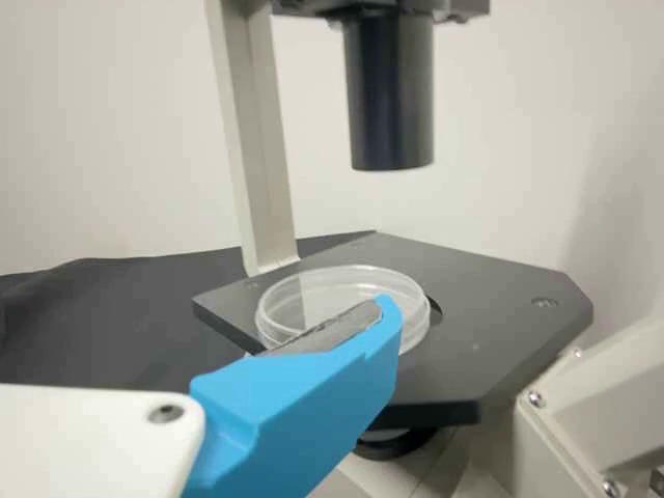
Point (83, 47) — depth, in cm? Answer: 93.1 cm
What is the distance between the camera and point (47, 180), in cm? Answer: 104.3 cm
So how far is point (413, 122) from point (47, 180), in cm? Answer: 106.6 cm
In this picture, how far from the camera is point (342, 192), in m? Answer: 0.943 m
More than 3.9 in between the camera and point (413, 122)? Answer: Yes
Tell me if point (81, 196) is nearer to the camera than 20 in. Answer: No
